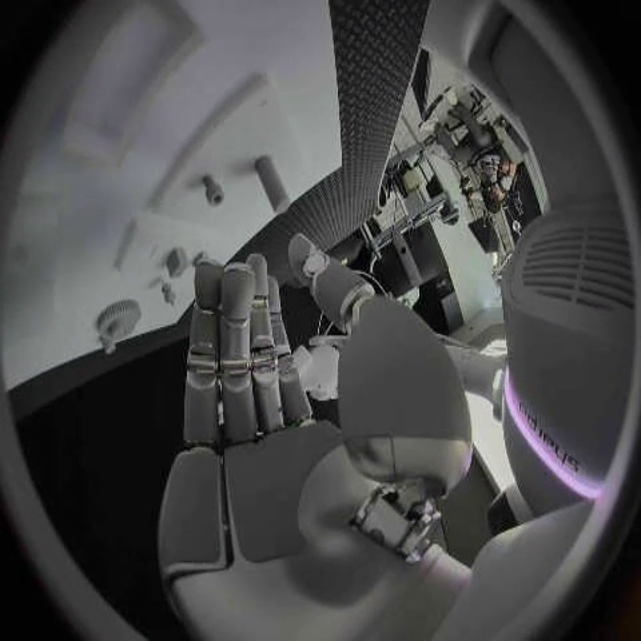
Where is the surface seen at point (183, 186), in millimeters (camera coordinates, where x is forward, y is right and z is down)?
(102, -102, -83)

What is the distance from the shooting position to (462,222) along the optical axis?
2193mm

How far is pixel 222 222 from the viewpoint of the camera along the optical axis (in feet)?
0.579

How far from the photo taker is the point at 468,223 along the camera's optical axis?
7.115 ft

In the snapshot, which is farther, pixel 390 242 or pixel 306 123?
pixel 390 242

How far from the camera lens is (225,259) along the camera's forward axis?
257mm

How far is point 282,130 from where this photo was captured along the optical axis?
116 millimetres

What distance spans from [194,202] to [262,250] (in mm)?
205

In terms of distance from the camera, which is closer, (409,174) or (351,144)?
(351,144)

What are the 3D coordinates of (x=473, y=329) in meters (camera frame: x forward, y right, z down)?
(2.461, 2.802, 0.136)

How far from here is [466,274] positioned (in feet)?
7.809

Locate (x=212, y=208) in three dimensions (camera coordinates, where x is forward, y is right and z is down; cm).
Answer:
(14.7, -10.1, -8.7)

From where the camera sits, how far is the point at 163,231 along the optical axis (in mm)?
122

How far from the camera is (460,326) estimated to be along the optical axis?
104.16 inches

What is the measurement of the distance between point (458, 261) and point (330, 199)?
319.8 cm

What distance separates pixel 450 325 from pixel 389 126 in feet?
11.284

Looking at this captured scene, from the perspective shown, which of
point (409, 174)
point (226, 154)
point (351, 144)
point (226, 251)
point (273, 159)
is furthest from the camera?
point (409, 174)

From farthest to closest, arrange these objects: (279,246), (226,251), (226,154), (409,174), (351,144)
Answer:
(409,174) → (279,246) → (226,251) → (351,144) → (226,154)

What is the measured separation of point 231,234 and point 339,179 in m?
0.182

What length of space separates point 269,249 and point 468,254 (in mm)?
3377

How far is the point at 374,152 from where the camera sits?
228 mm

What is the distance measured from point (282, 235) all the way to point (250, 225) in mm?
111

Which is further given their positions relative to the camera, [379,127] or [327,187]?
[327,187]
